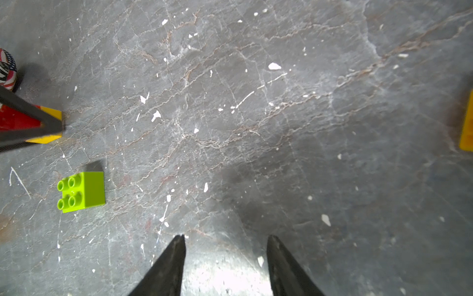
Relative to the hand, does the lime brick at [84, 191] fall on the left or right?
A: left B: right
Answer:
A
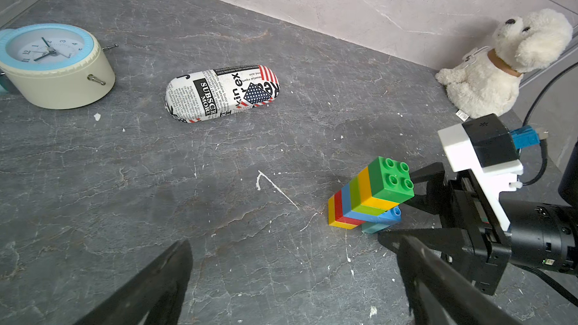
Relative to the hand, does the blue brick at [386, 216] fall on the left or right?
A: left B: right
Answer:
B
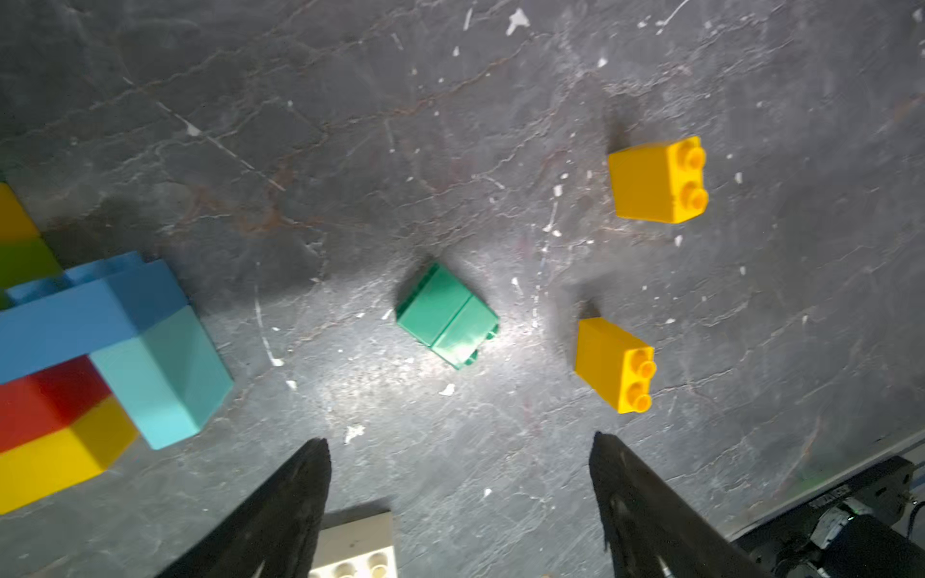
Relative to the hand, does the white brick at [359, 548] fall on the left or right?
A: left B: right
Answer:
A
